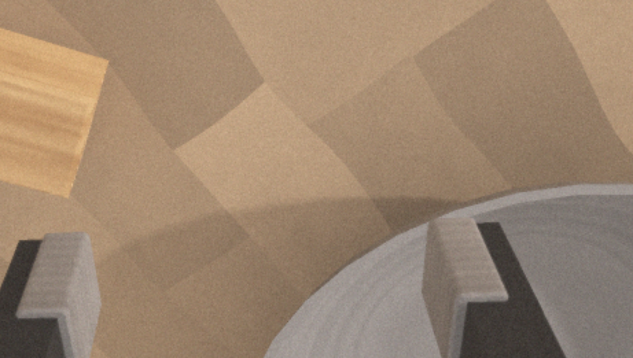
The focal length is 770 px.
Question: The block at 15,109 and the bowl at 615,309: how much farther off is the second one (cm)?
Answer: Around 8.3 cm

Question: The spot at 555,188 and the spot at 157,248: how much farther off is the second one (cm)?
Answer: Around 4.5 cm

Question: What distance is the spot at 383,288 from the camera at (cm)?
Answer: Around 24.7 cm

Question: Is the spot at 387,103 more than 40 cm from where the picture was taken? Yes or no?
Answer: No

Question: What is the depth value of the spot at 295,214 (cm)?
Answer: Around 23.7 cm

Question: distance from the bowl at 615,309 to the block at 15,109 (cm)?
Answer: Around 19.7 cm

